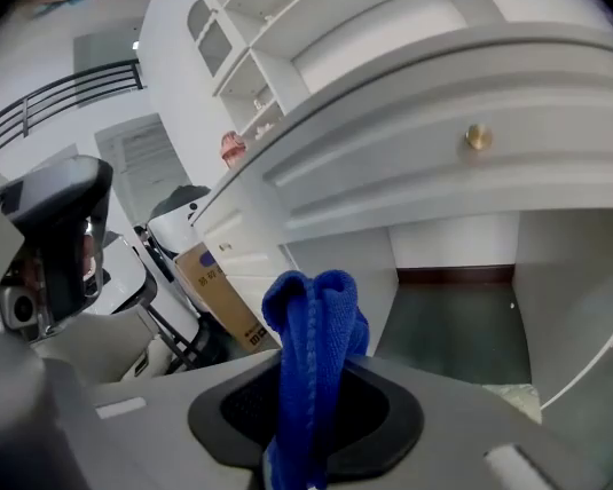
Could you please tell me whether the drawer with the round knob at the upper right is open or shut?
The drawer is shut.
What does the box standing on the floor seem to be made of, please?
Brown cardboard
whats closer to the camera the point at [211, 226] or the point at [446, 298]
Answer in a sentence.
The point at [211, 226] is the nearer one.
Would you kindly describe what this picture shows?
A tilted wide-angle view shows a gripper holding a blue cloth in front of a pale desk with drawers, with shelves, a cardboard box and robotic equipment in the room around it.
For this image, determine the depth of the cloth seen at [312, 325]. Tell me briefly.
About 3.0 in.
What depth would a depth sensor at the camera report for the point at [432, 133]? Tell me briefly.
Roughly 4.7 in from the viewpoint.
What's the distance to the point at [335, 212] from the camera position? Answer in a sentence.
The point at [335, 212] sits about 8.7 in away.
